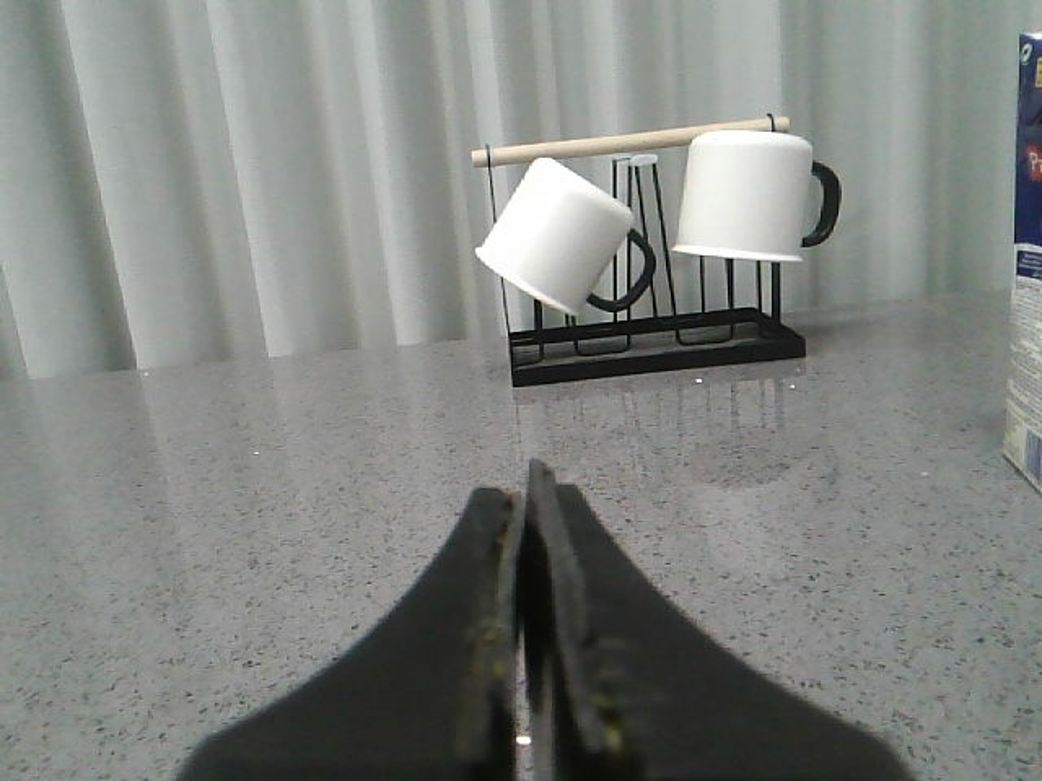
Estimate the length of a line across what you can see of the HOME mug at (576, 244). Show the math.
True size ≈ 8.7 cm
Endpoints: (541, 300), (609, 195)
Size in pixels = √((609 - 541)² + (300 - 195)²) = 125 px
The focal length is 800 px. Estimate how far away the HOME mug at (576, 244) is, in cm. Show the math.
Depth = focal length · true size / size in pixels = 800 · 8.7 / 125 = 55.7 cm
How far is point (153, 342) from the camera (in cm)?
79.3
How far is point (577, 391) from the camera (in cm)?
58.9
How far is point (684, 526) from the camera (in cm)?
37.3
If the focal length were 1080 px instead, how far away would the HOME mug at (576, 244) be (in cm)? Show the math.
Depth = focal length · true size / size in pixels = 1080 · 8.7 / 125 = 75.2 cm
